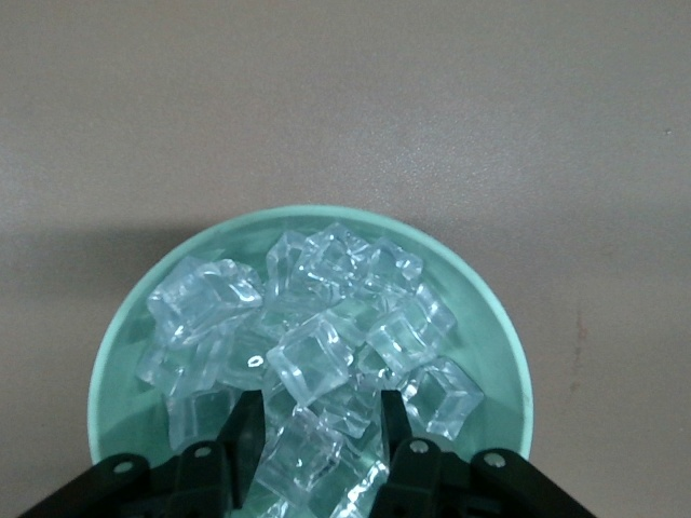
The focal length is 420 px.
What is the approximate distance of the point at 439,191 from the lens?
0.564ft

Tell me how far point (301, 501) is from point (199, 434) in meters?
0.044

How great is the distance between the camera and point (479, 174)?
172 millimetres

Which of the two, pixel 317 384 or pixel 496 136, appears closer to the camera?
pixel 317 384

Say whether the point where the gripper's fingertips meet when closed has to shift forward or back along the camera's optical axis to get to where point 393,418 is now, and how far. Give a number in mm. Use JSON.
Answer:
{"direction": "back", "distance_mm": 29}

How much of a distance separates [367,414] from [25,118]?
17.6cm

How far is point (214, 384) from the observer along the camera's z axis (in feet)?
0.475

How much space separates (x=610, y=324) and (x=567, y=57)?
113mm

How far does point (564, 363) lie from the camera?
7.14 inches

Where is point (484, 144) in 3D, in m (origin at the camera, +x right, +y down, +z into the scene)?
(0.056, -0.048, 0.170)

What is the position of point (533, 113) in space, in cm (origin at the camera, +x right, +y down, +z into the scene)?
(7.6, -6.0, 16.9)

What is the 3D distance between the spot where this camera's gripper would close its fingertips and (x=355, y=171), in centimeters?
9.7

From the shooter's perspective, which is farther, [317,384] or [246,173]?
[246,173]

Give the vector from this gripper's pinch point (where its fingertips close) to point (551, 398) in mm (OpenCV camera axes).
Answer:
(100, 1, 19)

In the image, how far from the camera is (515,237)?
175 mm

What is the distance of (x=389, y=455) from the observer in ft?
0.409

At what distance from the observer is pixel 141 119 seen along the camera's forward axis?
165 millimetres

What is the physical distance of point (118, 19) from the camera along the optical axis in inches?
6.34

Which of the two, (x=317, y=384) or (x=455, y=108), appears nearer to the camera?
(x=317, y=384)

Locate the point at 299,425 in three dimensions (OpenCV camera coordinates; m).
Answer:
(-0.017, 0.059, 0.148)

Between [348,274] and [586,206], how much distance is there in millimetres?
108

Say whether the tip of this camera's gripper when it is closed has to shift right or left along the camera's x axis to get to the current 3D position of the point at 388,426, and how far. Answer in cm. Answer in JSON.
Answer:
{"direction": "right", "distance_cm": 2.3}

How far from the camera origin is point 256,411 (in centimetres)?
14.5

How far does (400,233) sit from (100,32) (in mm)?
143

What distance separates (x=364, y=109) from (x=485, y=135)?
5.0 centimetres
